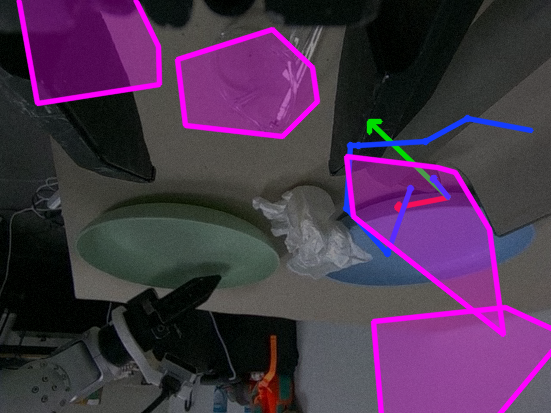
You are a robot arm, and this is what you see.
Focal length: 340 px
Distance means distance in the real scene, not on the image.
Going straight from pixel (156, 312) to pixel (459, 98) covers 33.8 cm.
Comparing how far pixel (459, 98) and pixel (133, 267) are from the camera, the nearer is pixel (459, 98).
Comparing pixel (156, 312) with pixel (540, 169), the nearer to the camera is pixel (540, 169).
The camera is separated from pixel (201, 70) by 16.9 cm.
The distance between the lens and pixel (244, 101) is 18.5 cm.
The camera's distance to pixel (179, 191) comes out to 26.4 cm.
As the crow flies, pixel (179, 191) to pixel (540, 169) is 24.5 cm.
